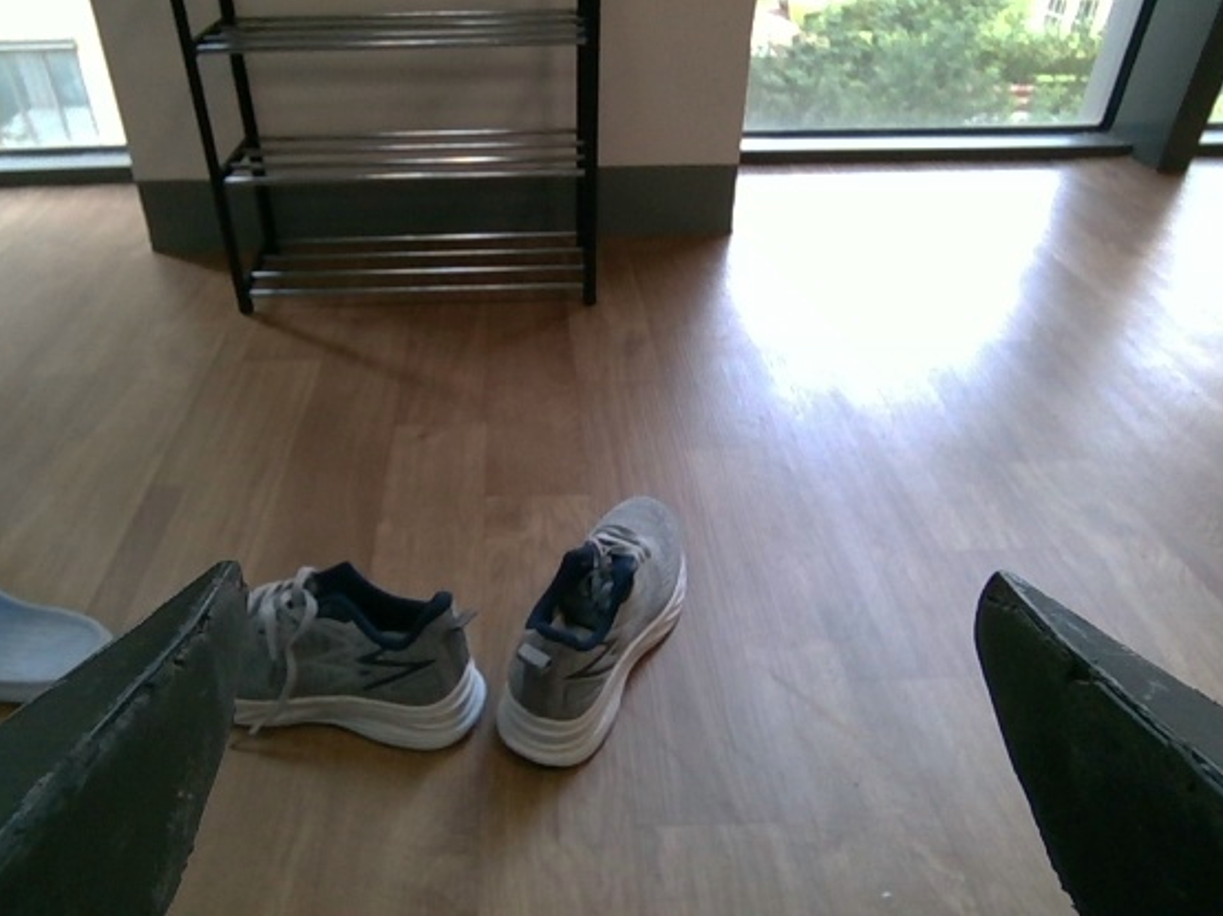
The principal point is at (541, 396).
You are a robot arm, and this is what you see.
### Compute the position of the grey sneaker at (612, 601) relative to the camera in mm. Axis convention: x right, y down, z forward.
(52, 150, 643)

